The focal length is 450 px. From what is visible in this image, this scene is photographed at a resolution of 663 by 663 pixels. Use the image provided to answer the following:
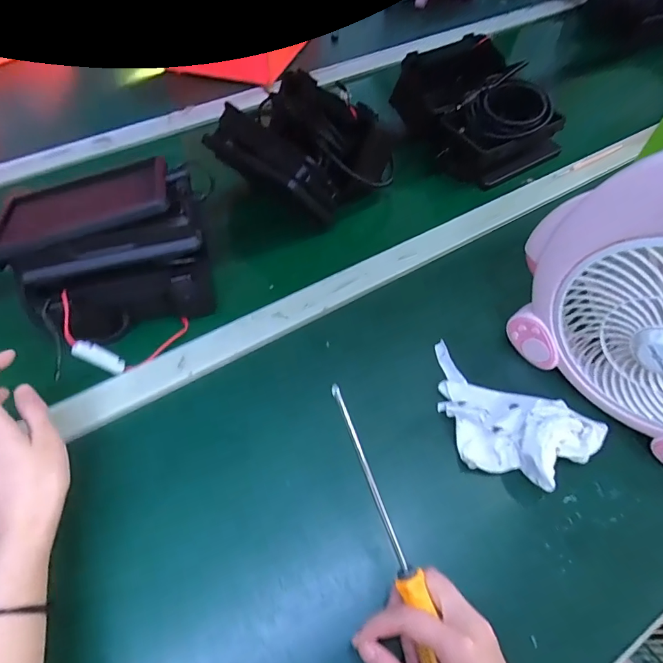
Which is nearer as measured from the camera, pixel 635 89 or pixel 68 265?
pixel 68 265

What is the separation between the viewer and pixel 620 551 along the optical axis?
0.398m

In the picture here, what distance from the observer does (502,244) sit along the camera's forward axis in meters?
0.528

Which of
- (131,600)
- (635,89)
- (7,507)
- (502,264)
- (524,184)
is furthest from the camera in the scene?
(635,89)

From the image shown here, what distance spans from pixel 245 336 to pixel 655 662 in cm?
99.3

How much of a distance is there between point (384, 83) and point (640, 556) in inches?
35.20

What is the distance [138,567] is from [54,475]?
0.105m

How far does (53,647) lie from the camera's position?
1.106 ft

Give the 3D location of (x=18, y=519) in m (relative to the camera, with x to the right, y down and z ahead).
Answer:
(-0.219, 0.131, 0.317)

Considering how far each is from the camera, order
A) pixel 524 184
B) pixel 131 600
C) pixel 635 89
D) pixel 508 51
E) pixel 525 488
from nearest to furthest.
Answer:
pixel 131 600
pixel 525 488
pixel 524 184
pixel 635 89
pixel 508 51

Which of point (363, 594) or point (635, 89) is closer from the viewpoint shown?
point (363, 594)

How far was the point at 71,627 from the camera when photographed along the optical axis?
0.347m

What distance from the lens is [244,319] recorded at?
525 mm

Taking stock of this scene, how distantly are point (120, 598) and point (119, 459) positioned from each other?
113 mm

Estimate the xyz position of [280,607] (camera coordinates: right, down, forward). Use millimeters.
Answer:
(-41, 223, 366)

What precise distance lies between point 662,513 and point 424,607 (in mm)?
261

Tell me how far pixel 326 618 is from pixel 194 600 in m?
0.108

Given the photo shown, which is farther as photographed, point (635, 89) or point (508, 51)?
point (508, 51)

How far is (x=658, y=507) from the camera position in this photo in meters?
0.419

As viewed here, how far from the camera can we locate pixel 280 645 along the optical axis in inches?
13.77

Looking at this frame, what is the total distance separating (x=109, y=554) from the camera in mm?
378

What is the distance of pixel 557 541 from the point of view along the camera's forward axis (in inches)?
15.54

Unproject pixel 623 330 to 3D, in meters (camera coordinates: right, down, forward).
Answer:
(0.246, -0.001, 0.383)
